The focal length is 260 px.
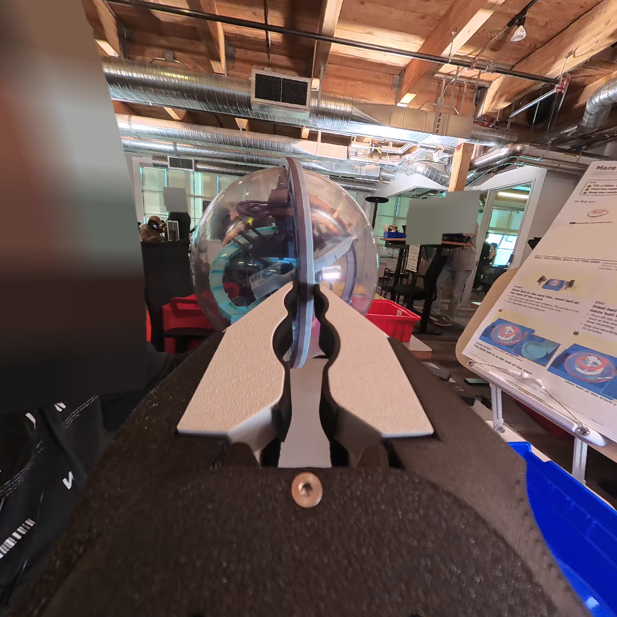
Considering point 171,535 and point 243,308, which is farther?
point 243,308

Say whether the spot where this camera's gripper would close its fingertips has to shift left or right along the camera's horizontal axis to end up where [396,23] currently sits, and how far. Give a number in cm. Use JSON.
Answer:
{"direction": "right", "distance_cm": 96.6}

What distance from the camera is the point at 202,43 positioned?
10.893 feet

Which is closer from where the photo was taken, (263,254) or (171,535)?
(171,535)

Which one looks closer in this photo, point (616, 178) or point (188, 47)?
point (616, 178)

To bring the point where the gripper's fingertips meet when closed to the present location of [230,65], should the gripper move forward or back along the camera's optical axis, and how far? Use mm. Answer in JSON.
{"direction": "forward", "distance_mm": 3341}

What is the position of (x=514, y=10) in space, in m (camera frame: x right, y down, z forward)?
(2.031, -2.932, 2.546)

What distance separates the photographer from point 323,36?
235.1cm

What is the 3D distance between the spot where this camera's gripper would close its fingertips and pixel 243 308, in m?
0.05

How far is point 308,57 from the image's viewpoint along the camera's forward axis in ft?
11.24

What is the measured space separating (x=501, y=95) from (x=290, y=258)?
5.01 meters

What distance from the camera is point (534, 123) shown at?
3771 mm

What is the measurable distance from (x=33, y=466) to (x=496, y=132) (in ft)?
16.83

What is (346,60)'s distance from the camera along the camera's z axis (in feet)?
11.39

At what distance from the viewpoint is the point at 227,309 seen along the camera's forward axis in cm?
16.7

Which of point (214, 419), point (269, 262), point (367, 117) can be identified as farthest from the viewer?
point (367, 117)

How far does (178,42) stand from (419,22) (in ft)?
9.60

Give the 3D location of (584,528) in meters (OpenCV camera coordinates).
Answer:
(0.342, 0.272, 0.320)

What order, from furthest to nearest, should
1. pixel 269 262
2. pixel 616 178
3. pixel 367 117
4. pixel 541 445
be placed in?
pixel 367 117 > pixel 541 445 > pixel 616 178 > pixel 269 262

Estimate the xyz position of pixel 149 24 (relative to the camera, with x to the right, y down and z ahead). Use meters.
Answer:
(-1.920, -3.428, 3.122)

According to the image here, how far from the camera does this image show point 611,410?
0.34 meters

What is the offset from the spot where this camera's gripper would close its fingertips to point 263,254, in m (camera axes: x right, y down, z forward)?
(-0.028, -0.019, 0.008)

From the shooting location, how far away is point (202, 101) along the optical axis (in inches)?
124.70

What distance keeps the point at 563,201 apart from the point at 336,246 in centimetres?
600.1

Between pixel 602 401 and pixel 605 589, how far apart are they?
21.1cm

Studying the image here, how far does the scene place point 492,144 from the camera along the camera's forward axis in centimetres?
369.3
